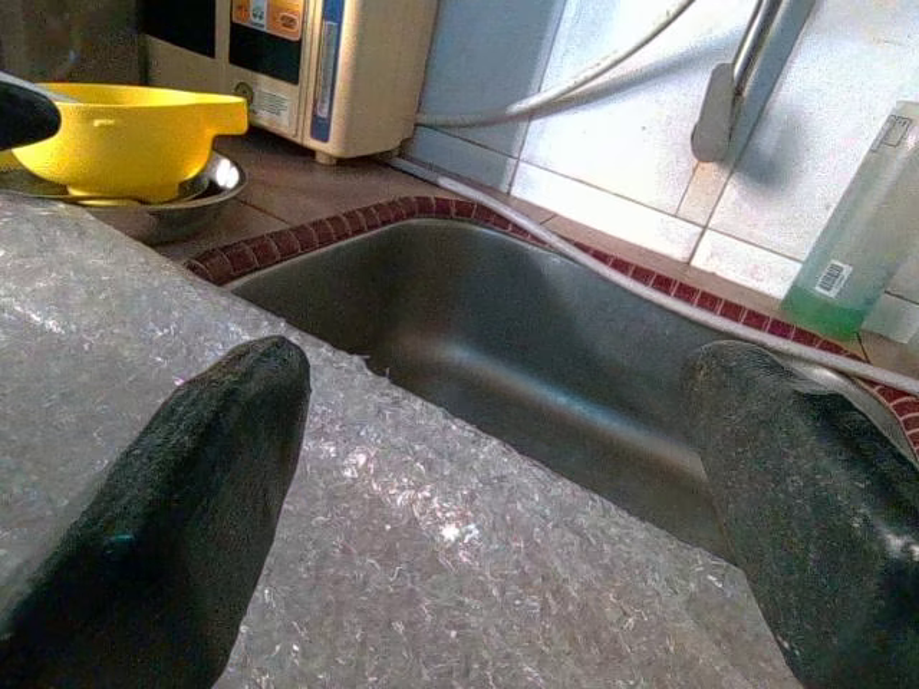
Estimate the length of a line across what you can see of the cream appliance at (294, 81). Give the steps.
True size ≈ 24.0 cm
Opposite edges: (150, 81), (421, 81)
Size in the image = 421 - 150 = 271 px
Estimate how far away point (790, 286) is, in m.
0.480
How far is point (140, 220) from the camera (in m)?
0.286
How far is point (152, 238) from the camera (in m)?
0.299
